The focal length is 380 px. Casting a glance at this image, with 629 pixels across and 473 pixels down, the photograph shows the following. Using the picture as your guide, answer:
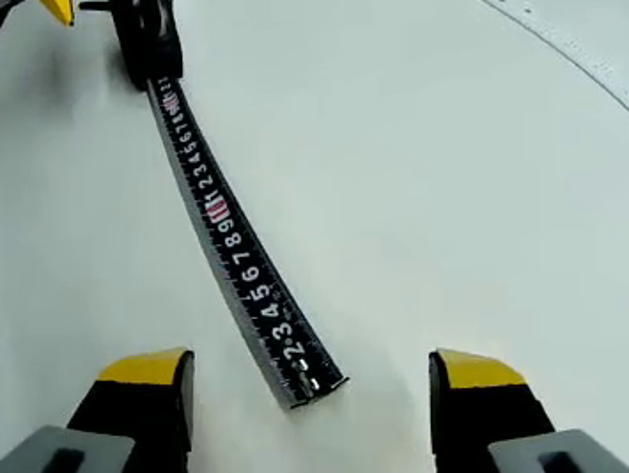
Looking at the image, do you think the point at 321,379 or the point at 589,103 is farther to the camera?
the point at 589,103

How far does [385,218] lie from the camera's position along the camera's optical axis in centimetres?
19.4

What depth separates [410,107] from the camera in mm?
237

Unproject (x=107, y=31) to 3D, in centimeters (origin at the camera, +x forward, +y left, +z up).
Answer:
(29.9, 21.3, 20.3)

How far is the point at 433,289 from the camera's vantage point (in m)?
0.175

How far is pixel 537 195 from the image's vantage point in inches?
7.96

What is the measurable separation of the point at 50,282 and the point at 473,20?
0.413 metres

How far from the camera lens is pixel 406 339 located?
16.4 centimetres

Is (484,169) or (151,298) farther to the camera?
(484,169)

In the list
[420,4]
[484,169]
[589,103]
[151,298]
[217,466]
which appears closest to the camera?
[217,466]

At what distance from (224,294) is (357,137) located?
122 millimetres

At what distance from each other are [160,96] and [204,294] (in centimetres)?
14.7

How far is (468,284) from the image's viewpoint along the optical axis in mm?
176

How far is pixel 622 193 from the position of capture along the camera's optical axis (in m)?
0.203

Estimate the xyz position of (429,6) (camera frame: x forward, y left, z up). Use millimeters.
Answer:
(316, -120, 228)

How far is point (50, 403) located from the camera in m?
0.140

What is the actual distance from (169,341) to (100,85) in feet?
0.721

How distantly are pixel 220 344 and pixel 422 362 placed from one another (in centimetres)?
9.0

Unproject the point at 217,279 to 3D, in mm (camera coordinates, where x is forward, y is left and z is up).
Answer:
(176, 46, -21)

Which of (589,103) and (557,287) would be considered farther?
(589,103)

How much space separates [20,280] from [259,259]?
0.146m

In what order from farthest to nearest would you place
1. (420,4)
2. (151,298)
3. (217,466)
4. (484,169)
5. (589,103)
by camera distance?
(420,4) > (589,103) > (484,169) > (151,298) > (217,466)

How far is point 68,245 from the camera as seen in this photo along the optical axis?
182mm
